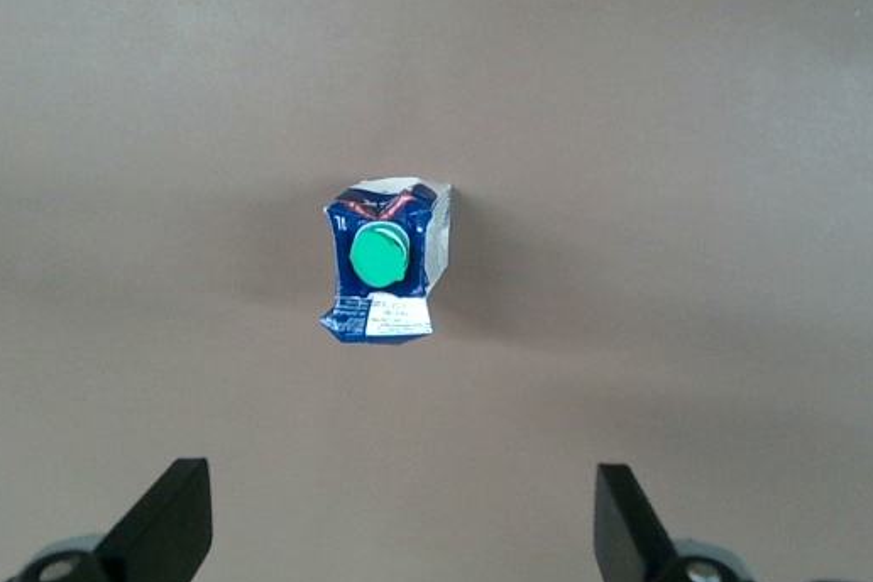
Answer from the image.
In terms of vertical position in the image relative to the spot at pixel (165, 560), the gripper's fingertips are further up.
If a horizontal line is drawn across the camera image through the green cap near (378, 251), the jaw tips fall below it.
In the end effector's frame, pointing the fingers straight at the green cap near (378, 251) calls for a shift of 27 mm left and 33 mm up.
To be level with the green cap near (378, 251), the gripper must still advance 187 mm.
